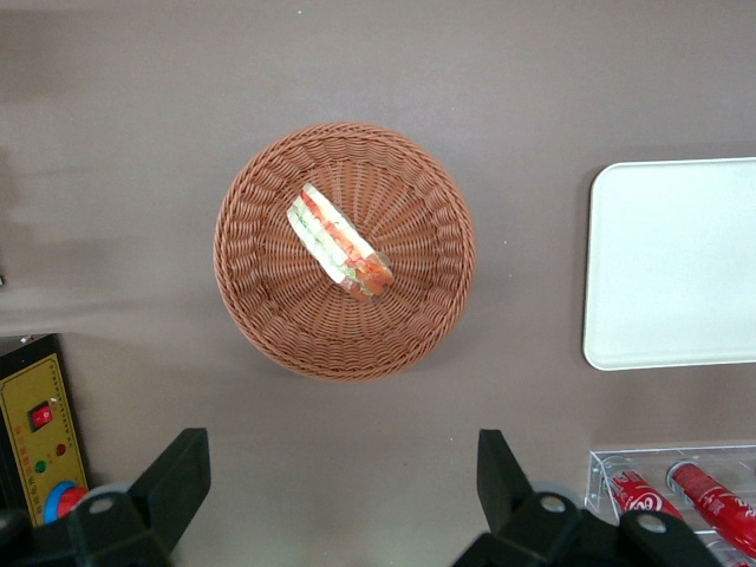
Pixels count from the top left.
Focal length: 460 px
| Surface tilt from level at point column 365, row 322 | 3 degrees |
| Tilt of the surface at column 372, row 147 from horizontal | 60 degrees |
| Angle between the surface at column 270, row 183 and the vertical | 31 degrees |
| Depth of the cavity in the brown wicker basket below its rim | 4.5 centimeters |
